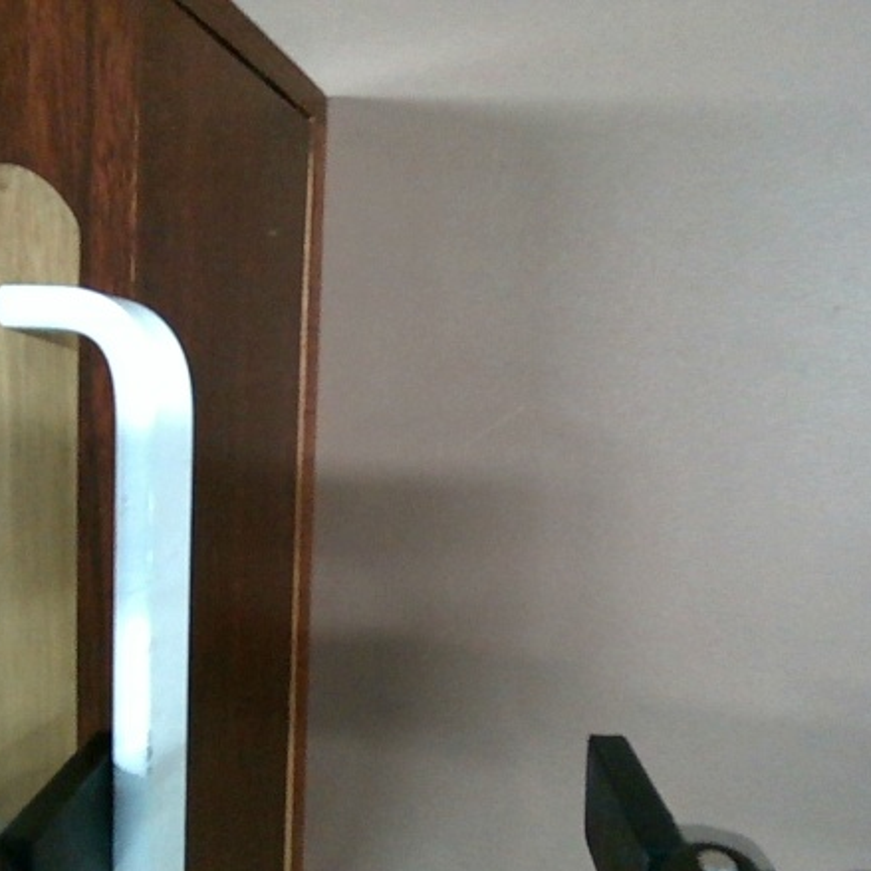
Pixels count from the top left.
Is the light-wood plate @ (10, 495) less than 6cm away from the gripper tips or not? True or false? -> false
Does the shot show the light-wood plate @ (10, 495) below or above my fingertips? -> above
